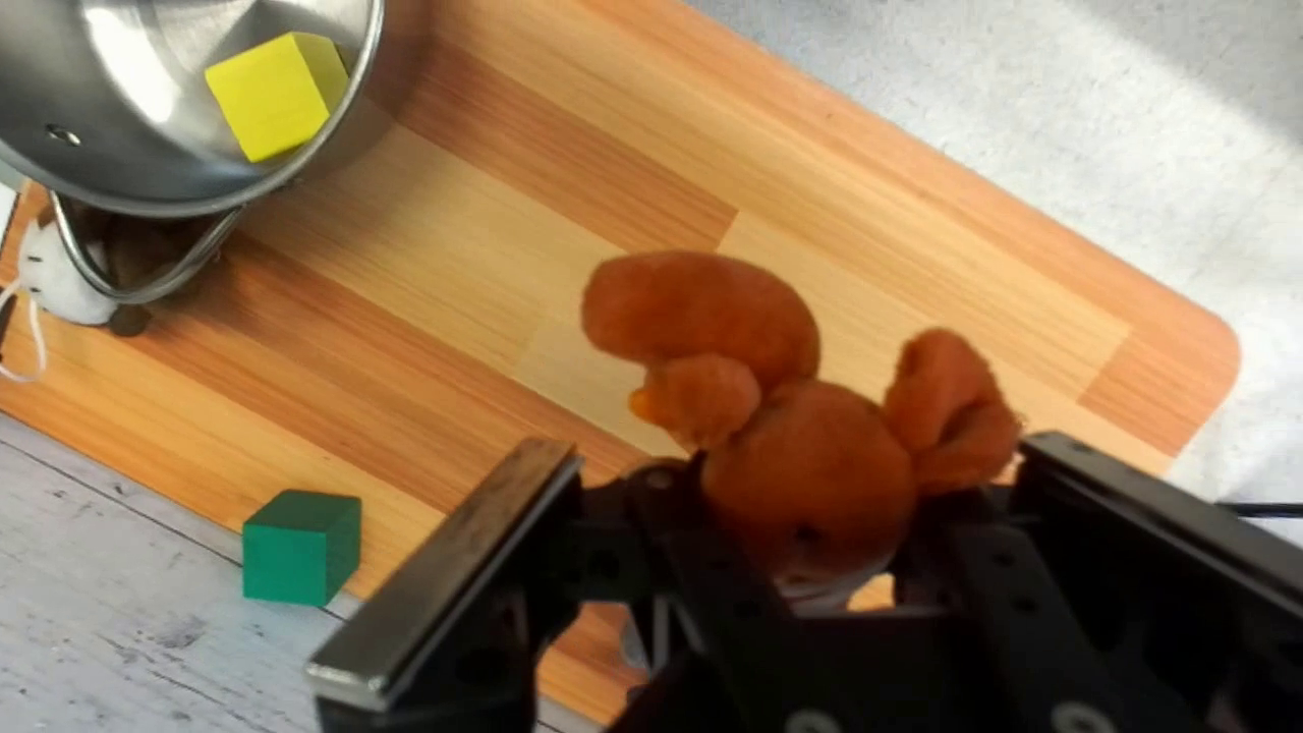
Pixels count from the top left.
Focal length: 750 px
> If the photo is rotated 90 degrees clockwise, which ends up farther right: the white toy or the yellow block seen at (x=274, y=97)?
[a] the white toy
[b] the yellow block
[b] the yellow block
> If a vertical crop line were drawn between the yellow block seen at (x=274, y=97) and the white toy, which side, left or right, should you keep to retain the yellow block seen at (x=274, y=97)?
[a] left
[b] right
[b] right
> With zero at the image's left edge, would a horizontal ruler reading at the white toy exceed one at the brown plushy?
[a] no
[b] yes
[a] no
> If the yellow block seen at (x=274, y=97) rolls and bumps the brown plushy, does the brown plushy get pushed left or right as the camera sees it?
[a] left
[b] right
[b] right
